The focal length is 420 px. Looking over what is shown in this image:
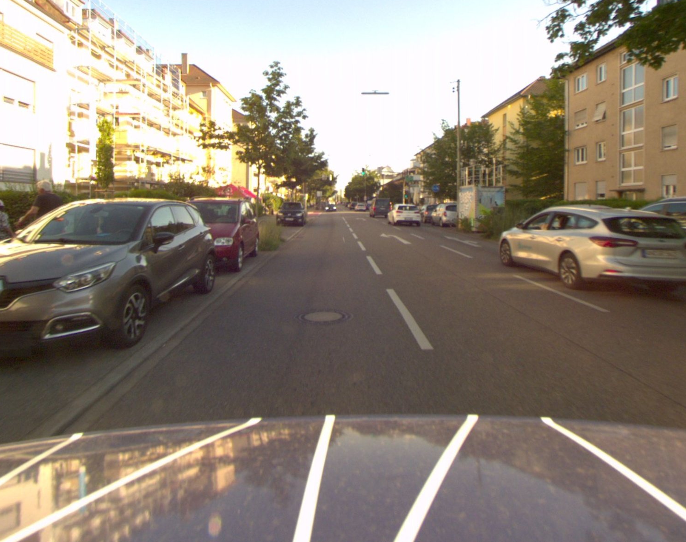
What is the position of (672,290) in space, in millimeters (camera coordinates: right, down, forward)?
(4506, 227, 6048)

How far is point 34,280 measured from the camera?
3870mm

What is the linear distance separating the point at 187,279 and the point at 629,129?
30.6 metres

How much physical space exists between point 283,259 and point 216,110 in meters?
37.7

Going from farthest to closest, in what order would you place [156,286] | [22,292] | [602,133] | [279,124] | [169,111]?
1. [169,111]
2. [602,133]
3. [279,124]
4. [156,286]
5. [22,292]

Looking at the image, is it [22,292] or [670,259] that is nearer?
[22,292]

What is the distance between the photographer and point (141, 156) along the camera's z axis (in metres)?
24.0

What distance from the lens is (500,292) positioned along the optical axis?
8376 mm

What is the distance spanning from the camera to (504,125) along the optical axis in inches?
1766

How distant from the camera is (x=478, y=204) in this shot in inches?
841

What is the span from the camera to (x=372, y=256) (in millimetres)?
13571

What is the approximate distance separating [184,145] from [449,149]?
25.6 m

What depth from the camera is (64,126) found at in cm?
2104

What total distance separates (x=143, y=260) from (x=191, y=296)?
1.89m

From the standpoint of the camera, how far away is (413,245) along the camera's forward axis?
16.8 metres

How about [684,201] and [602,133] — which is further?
[602,133]

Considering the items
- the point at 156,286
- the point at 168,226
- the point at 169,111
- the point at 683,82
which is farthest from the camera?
the point at 169,111

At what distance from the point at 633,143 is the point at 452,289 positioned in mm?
25550

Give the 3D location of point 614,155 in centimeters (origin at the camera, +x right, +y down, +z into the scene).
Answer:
(1801, -775, 2780)

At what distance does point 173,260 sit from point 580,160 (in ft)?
112

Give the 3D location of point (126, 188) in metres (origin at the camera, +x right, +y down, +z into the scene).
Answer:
(-13.71, -5.19, 25.56)

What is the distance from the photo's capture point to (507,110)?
144 ft

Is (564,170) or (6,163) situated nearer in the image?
(6,163)
